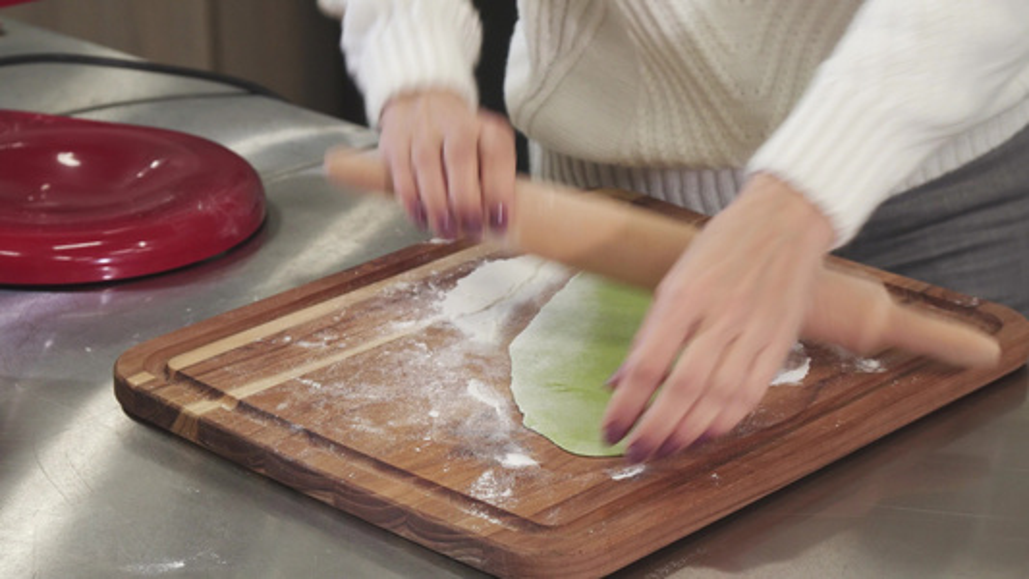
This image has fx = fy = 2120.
### Would a 0.2 feet slot accommodate the wooden rolling pin seen at <661, 248> widthwise? Reply YES or NO.
YES

### What's the range from the camera to the rolled pasta dough seen at <574, 361>, in feet? A rough figure will do. Leave out the unit.
4

